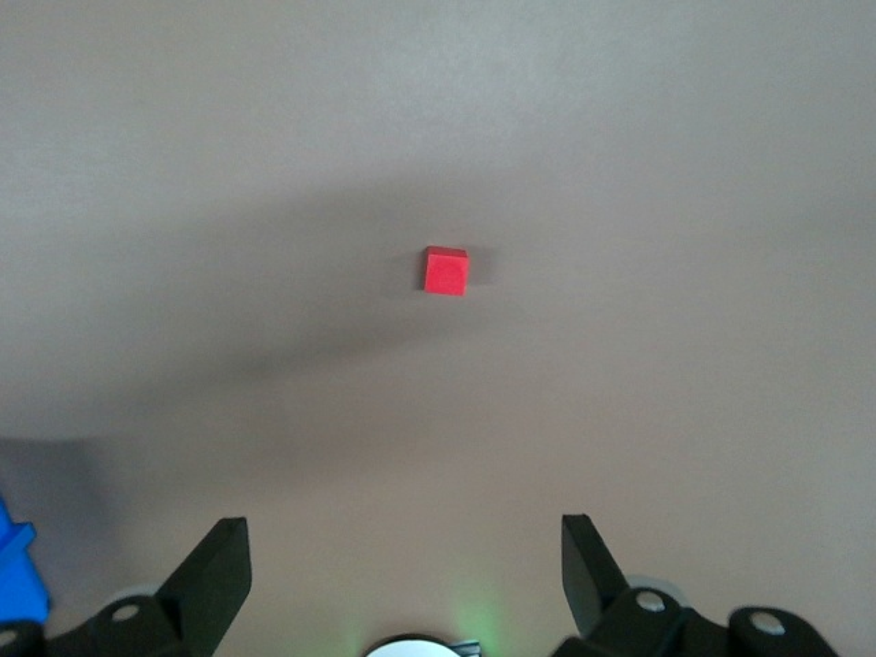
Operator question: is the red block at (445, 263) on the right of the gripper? yes
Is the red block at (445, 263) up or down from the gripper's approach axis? up
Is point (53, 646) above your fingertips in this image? no
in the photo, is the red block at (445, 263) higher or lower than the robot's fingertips higher
